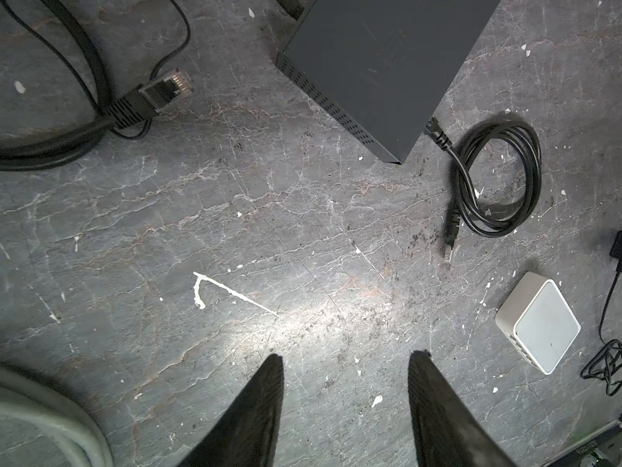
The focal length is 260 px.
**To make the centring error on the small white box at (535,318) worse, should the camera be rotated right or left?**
left

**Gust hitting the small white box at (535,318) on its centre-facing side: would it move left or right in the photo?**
right

